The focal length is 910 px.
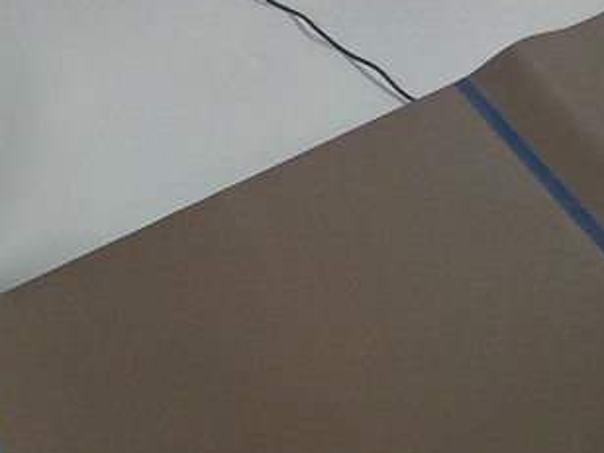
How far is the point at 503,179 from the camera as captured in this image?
24.85 inches

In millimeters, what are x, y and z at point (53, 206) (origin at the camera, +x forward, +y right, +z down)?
(794, -220, -18)

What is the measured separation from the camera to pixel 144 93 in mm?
862

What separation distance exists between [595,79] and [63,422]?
436 millimetres

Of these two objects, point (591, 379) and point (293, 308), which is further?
point (293, 308)

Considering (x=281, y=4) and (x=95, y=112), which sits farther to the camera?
(x=281, y=4)

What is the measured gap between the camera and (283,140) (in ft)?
2.658

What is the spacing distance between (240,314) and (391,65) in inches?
13.69

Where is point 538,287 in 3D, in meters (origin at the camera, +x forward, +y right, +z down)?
(0.580, 0.145, 0.038)

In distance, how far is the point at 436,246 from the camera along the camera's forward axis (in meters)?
0.606

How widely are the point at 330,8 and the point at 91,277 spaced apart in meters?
0.410

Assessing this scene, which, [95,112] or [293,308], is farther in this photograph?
[95,112]

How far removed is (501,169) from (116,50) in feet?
1.432

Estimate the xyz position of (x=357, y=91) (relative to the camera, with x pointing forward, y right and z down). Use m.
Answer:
(0.832, 0.049, -0.121)

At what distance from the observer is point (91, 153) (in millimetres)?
824

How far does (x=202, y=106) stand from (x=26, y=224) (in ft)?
0.638

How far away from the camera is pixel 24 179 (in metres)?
0.816

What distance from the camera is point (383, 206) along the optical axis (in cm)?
62.9

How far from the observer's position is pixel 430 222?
2.025 ft

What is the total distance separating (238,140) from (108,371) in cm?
30.2

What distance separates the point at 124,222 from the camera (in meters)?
0.775

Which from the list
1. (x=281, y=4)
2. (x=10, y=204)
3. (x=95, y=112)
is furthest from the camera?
(x=281, y=4)

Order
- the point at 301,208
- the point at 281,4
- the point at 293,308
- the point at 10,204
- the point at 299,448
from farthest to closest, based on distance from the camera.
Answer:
the point at 281,4
the point at 10,204
the point at 301,208
the point at 293,308
the point at 299,448
